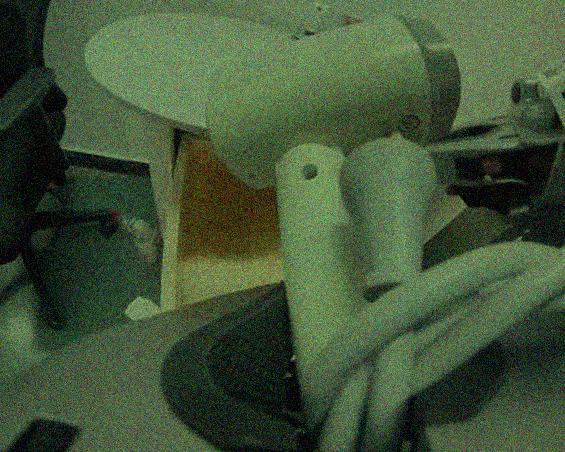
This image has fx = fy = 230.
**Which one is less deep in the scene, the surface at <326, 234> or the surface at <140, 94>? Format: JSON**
{"result": "surface at <326, 234>"}

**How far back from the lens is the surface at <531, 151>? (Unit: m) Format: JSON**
{"result_m": 0.095}

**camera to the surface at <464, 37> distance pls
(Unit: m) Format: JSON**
{"result_m": 0.513}

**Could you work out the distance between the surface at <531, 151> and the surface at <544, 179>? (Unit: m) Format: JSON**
{"result_m": 0.025}

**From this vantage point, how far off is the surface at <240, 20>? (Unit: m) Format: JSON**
{"result_m": 0.476}

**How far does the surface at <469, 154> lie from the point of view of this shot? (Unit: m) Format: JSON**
{"result_m": 0.121}

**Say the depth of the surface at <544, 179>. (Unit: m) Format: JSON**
{"result_m": 0.099}

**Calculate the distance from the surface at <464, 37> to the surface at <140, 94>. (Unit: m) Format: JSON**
{"result_m": 1.050}

